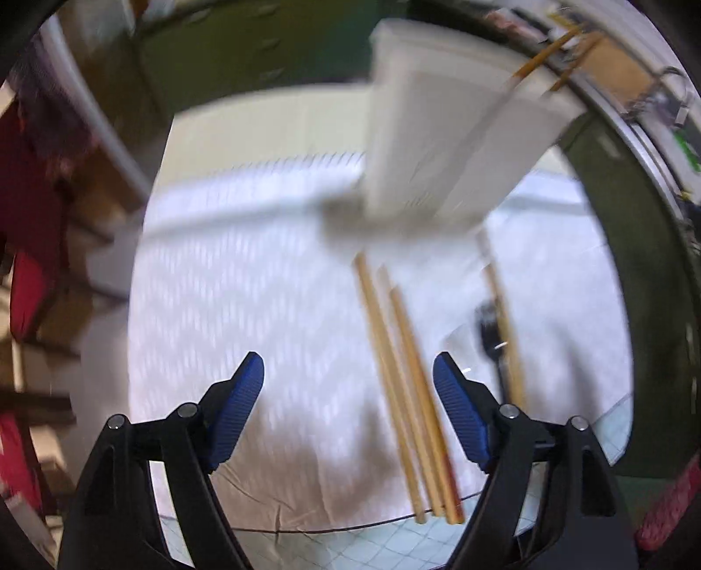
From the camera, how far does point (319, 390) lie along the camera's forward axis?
0.634ft

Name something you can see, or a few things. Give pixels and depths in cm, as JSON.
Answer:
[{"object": "holder", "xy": [437, 144], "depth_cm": 15.1}, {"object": "black fork", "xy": [488, 325], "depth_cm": 21.6}]

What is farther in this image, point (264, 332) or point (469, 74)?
point (264, 332)

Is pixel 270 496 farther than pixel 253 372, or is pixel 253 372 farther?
pixel 270 496

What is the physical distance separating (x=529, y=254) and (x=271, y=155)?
302 mm

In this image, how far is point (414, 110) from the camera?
12.3 centimetres

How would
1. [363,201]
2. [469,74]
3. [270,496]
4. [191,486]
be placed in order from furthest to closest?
[363,201] > [270,496] > [469,74] > [191,486]

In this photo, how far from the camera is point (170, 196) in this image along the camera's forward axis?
0.793 feet

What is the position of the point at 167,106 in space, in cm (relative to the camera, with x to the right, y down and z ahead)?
(-102.4, -103.2, 100.1)

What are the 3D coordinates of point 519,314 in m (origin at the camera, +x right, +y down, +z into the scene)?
(0.166, 0.025, 0.221)

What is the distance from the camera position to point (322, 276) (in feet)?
0.73

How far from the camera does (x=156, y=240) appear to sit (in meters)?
0.22

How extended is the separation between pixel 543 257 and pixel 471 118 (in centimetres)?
20.0

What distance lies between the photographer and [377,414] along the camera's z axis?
19.0 cm

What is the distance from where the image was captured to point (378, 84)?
0.12 m

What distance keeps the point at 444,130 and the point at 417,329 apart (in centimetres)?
15.0

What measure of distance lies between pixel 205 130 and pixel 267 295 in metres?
0.26

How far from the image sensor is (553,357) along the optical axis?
0.686 ft
